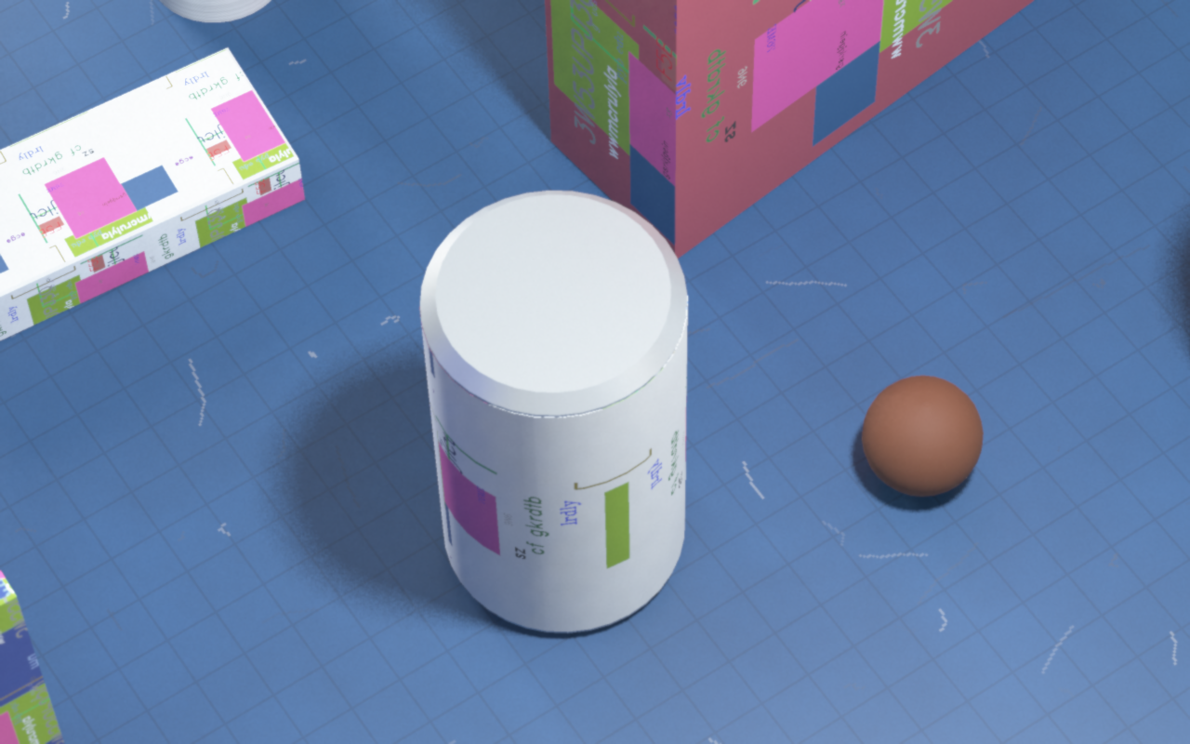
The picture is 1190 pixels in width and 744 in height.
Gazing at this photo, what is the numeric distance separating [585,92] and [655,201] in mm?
37

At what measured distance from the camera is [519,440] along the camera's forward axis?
0.876 m

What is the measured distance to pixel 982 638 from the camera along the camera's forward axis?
963 millimetres

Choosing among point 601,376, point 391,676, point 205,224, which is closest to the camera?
point 601,376

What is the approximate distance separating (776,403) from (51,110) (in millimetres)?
236

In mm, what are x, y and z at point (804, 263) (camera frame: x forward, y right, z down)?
(1027, 60, -31)

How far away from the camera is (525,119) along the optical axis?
1055 millimetres

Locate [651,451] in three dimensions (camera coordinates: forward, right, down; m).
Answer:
(0.899, 0.014, 0.020)

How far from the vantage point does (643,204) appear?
3.351 ft

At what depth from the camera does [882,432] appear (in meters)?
0.966

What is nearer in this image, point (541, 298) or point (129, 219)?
point (541, 298)

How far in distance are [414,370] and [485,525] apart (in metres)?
0.099

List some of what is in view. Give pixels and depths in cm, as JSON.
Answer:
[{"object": "can", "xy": [558, 407], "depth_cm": 86.4}]

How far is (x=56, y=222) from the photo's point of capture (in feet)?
3.320

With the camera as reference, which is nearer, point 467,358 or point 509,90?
point 467,358

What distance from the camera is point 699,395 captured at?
100.4 cm

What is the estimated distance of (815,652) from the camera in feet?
3.154

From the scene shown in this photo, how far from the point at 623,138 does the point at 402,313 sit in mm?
81
